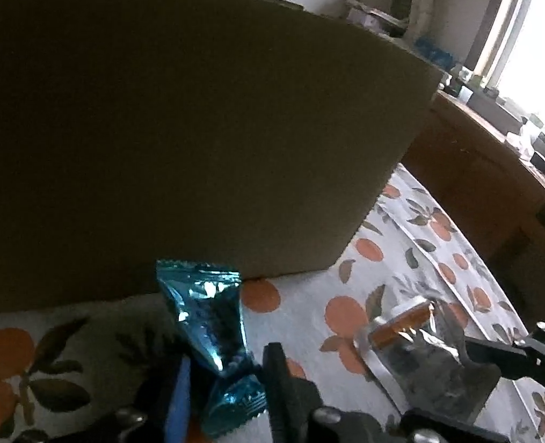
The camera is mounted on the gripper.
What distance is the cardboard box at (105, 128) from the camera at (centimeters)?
Roughly 8 cm.
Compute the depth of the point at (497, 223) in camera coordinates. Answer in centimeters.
107 cm, roughly.
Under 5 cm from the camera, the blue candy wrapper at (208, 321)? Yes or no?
No
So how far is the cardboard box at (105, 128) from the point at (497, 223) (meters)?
1.36 m
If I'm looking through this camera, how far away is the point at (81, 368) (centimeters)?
Approximately 10 cm.
